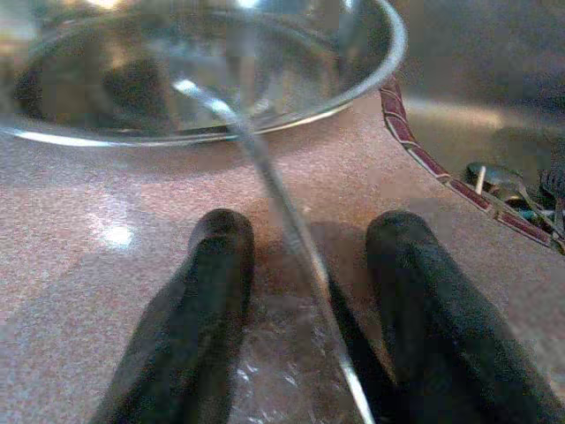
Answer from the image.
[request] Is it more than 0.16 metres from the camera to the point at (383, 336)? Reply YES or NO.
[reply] NO
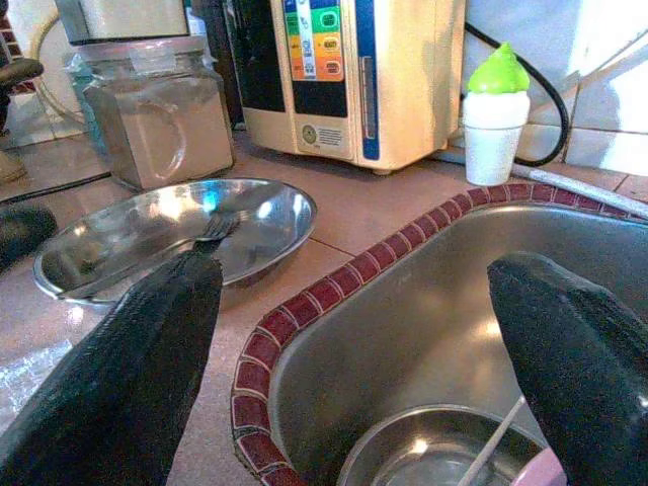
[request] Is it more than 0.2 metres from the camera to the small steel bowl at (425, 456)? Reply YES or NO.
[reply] YES
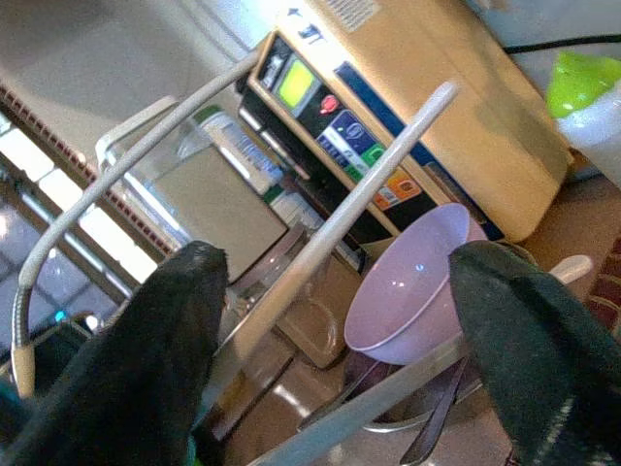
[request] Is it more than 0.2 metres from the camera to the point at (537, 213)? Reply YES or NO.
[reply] YES
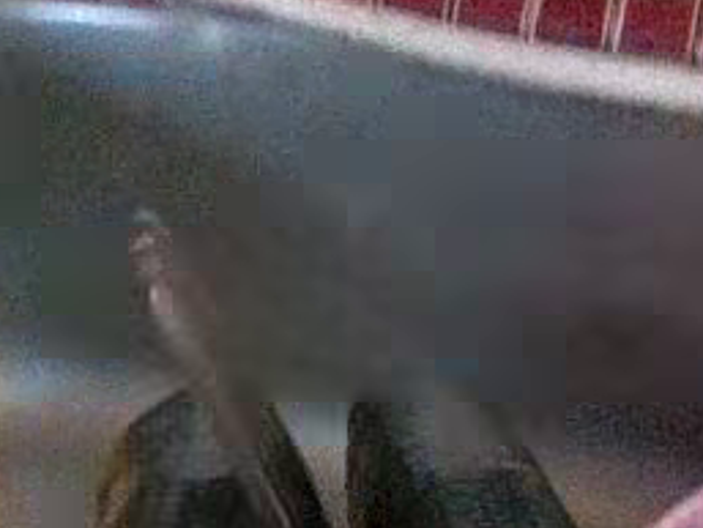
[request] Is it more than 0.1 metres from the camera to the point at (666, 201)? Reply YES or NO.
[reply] YES
